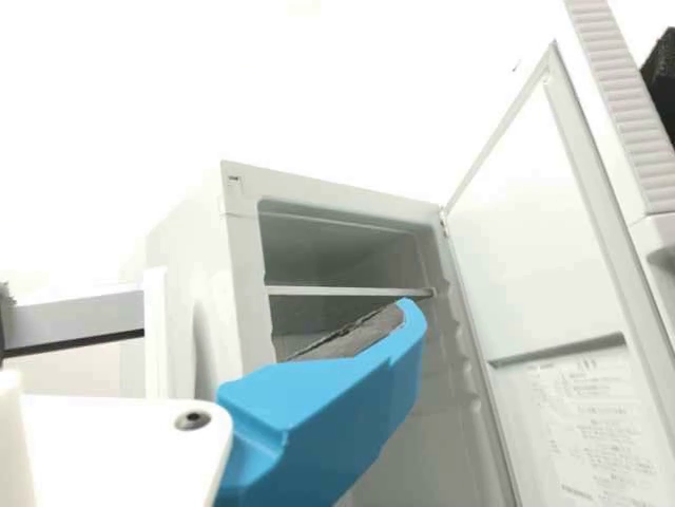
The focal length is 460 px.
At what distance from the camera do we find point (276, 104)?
38.51 inches

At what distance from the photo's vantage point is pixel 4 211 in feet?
2.841

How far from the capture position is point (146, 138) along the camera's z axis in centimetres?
93.2

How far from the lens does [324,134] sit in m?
0.959

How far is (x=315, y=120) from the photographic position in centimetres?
97.0

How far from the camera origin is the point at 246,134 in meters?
0.953

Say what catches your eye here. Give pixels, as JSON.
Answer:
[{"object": "white cabinet", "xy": [245, 306]}]
